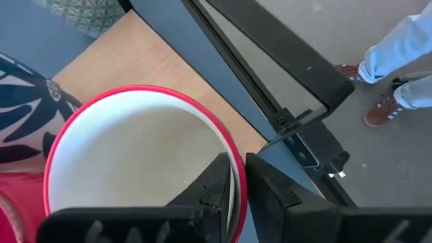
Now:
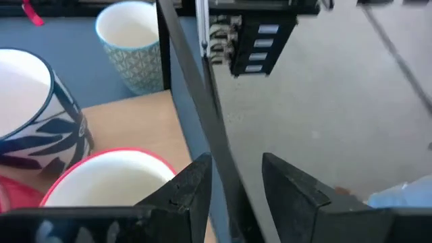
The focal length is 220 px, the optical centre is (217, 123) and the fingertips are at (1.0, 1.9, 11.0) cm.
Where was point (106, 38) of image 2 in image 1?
out of view
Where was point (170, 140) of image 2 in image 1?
[163, 63]
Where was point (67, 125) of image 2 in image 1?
[26, 91]
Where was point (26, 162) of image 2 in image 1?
[15, 150]
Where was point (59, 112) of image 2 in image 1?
[0, 77]
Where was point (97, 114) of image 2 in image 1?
[71, 76]
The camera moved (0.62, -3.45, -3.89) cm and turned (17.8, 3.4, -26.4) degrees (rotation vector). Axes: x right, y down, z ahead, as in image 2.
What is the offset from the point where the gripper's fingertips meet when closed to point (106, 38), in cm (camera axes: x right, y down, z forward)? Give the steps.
Match in image 1: out of view, so can't triangulate
Estimated depth: about 25.7 cm
Right of the camera: about -13.2 cm
Down from the camera: about -10.0 cm
Offset = (right, down, depth) - fingertips = (-13.2, -10.0, 25.7) - (1.0, 1.9, 11.0) = (-14.2, -11.9, 14.7) cm
Between the fingers? no
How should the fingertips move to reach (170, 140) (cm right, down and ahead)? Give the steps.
Match in image 1: (163, 63)
Lens distortion: small
Corrected for the turn = (163, 63) rotated by (-17.8, -3.4, 26.4) degrees = (169, 110)
Shift in y = 110 - 140 = -30 px
Pixels from centre = 110 - 123 = -13 px
Depth = (focal length * move down - pixels from centre * move ahead) / shift = (220 * (-3.45) - (-13) * (-3.89)) / (-30) = (-759 - 50.57) / (-30) = -809.57 / (-30) = 27.0 cm
Right of the camera = (x - centre x) * depth / focal length = (170 - 217) * 27.0 / 220 = -5.8 cm
Down from the camera = (y - centre y) * depth / focal length = (140 - 123) * 27.0 / 220 = 2.1 cm
Offset = (right, down, depth) - fingertips = (-5.8, 2.1, 27.0) - (1.0, 1.9, 11.0) = (-6.8, 0.2, 16.0) cm
Between the fingers? no
